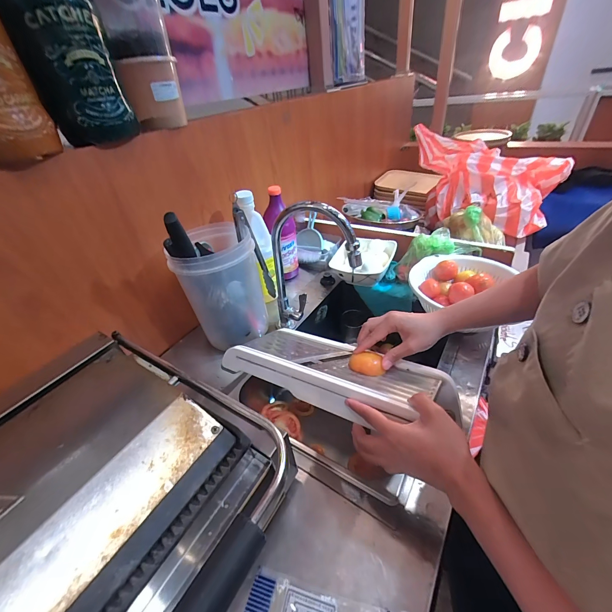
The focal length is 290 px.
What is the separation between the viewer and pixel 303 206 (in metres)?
0.490

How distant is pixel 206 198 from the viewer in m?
0.645

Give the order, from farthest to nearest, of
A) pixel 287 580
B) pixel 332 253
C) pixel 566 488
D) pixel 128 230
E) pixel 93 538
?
pixel 332 253
pixel 128 230
pixel 287 580
pixel 93 538
pixel 566 488

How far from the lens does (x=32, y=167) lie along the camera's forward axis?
39.8 centimetres

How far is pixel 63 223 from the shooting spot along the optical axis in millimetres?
442

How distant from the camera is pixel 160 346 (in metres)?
0.634

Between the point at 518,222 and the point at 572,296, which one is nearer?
the point at 572,296

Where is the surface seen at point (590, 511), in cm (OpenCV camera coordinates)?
(17.1, 12.3, 17.5)

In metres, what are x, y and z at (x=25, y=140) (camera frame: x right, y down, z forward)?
(-0.357, -0.211, 0.371)

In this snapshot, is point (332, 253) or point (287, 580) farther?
point (332, 253)

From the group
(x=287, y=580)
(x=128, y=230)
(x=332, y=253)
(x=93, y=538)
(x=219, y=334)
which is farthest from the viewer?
(x=332, y=253)

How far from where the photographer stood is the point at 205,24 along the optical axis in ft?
2.087

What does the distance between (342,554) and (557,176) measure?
116.1cm

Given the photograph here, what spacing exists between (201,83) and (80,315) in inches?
22.83

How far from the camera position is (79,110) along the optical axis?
41.9 cm

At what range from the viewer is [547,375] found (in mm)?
222

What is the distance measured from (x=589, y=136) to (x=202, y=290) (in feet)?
8.177

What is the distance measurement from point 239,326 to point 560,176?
1073 millimetres

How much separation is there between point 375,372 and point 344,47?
3.675 feet

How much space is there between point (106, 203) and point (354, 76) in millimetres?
1026

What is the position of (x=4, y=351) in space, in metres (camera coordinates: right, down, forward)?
(-0.442, 0.067, 0.427)

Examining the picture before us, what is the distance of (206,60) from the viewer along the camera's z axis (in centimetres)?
66.3

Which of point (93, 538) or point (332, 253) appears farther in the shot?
point (332, 253)
